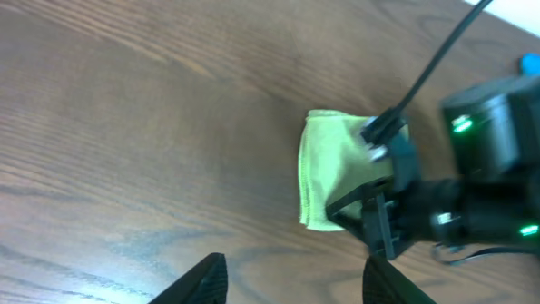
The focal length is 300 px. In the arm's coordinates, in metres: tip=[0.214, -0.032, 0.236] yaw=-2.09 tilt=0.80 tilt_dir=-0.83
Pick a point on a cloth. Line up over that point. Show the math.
Cloth: at (338, 168)
Going straight down, the gripper lands at: (222, 256)
Offset right in the picture: about 0.141 m
Offset up in the picture: about 0.113 m
Picture right, in the arm's axes = (cos(yaw), sin(yaw)) = (cos(-2.09), sin(-2.09)) = (-0.496, -0.868)
Picture up, in the arm's axes = (-sin(yaw), cos(yaw)) = (0.868, -0.496)
Move = offset right * picture right + offset up * picture up = 0.141 * (-0.496, -0.868) + 0.113 * (0.868, -0.496) = (0.028, -0.178) m
Target = tip + move = (0.214, -0.032) + (0.028, -0.178) = (0.242, -0.210) m
Length of the move = sqrt(0.028^2 + (-0.178)^2) = 0.180 m
Already lined up (within 0.02 m)? 0.180 >= 0.02, so no
